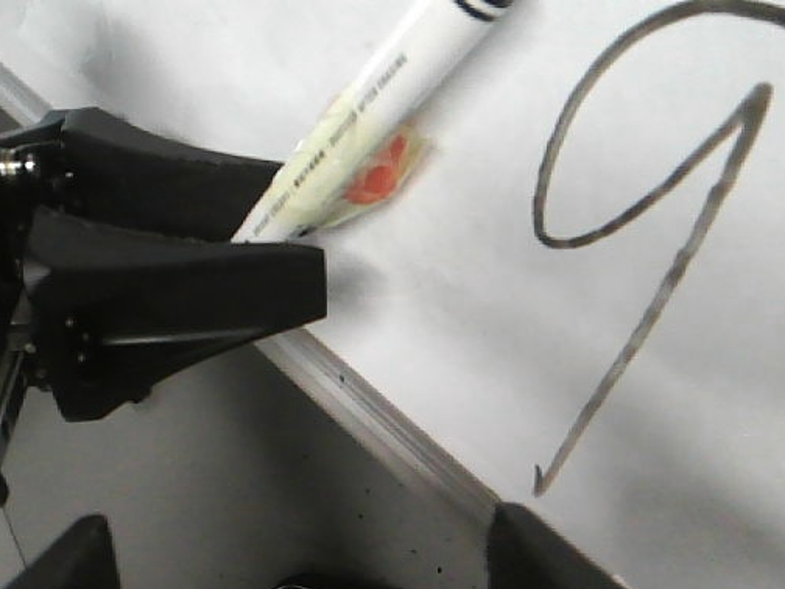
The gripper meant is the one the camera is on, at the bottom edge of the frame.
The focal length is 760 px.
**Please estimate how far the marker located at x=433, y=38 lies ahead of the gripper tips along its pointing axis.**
~8.3 cm.

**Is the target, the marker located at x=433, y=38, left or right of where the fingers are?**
Right.

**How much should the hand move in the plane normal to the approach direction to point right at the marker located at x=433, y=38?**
Right: 3.1 cm and up: 7.7 cm.

